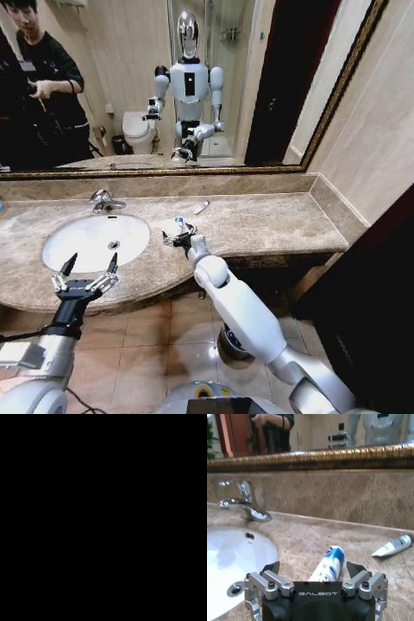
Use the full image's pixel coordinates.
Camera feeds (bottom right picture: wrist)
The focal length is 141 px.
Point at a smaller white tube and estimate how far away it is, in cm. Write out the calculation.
Pixel: (393, 545)
Edges: (373, 556), (413, 537)
Span in pixels = sqrt((413 - 373)**2 + (556 - 537)**2) = 44 px
Actual span ~ 10.8 cm
Depth = focal length * actual span / span in pixels = 141 * 10.8 / 44 = 34.6 cm
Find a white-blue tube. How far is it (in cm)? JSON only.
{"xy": [330, 562], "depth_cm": 25.3}
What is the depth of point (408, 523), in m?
0.396
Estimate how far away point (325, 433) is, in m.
2.629
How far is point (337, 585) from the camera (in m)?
0.138
